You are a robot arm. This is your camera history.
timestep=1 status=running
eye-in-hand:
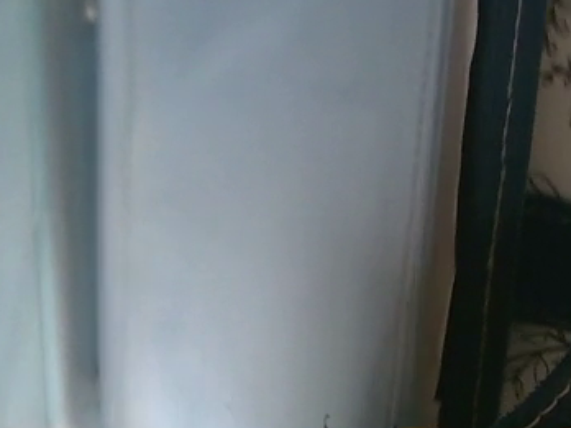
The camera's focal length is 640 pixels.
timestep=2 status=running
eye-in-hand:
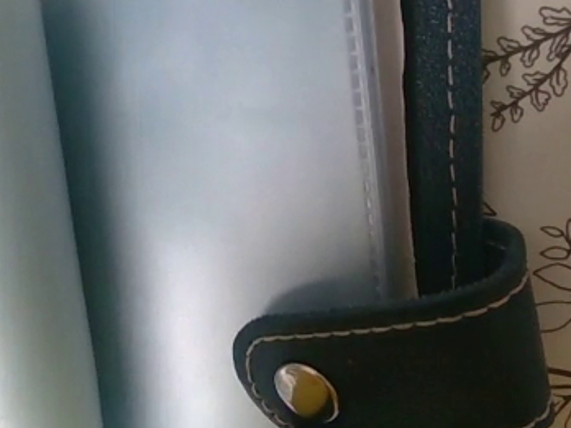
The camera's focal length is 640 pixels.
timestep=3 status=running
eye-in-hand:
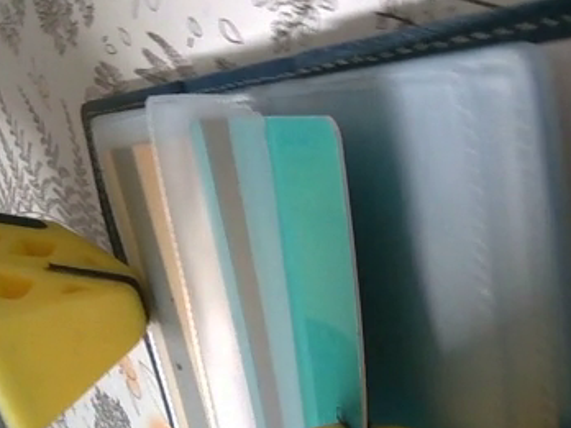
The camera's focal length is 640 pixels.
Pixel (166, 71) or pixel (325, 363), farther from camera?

Pixel (166, 71)

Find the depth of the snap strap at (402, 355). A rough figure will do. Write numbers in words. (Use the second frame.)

Seven centimetres

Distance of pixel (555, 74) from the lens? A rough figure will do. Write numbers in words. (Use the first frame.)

Nine centimetres

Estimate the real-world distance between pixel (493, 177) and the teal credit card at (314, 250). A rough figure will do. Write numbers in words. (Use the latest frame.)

Three centimetres

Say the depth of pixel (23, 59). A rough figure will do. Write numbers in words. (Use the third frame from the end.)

Twelve centimetres

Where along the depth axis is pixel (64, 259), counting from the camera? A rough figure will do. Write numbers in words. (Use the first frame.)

Twelve centimetres

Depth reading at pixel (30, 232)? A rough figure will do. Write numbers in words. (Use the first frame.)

Twelve centimetres

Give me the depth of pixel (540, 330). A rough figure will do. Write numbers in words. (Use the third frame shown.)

Seven centimetres

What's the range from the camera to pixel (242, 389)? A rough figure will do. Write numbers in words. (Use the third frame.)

Thirteen centimetres

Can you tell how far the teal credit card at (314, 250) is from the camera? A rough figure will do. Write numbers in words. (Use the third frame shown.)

Nine centimetres

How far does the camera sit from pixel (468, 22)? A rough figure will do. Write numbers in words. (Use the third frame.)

Eight centimetres

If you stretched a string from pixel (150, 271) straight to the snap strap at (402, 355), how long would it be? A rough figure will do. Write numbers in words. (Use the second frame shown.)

Four centimetres

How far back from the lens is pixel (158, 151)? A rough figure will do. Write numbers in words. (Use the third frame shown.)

Fourteen centimetres

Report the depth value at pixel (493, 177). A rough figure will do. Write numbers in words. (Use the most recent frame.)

Seven centimetres

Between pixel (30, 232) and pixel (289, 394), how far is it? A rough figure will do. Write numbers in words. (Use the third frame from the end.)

Six centimetres

